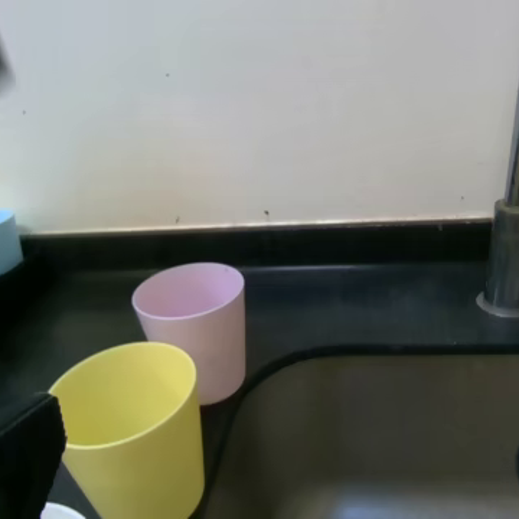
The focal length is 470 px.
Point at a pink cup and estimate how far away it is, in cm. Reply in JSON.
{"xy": [188, 300], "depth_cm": 35.0}
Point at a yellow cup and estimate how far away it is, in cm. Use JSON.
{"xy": [124, 394], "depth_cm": 26.7}
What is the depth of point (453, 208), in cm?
48.1
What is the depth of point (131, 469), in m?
0.21
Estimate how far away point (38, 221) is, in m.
0.53
